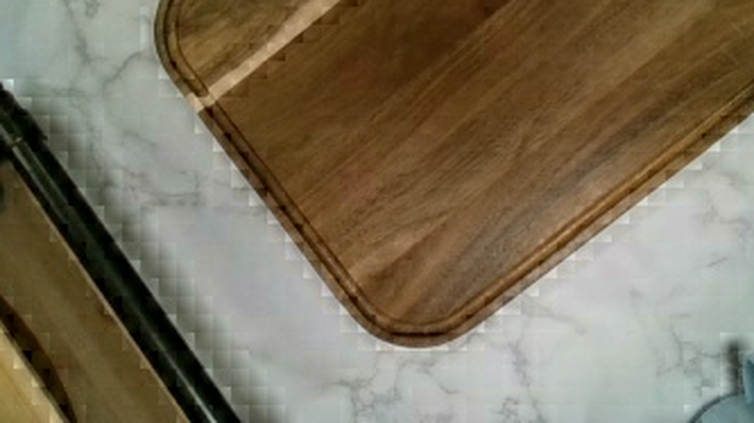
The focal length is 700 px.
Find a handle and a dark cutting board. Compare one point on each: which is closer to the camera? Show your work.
Handle: at (89, 254), depth ≈ 38.9 cm
Dark cutting board: at (485, 118), depth ≈ 44.9 cm
Depths: 38.9 < 44.9
Closer to the camera: handle
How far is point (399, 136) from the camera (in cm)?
45.4
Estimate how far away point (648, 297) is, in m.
0.445
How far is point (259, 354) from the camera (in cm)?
46.8
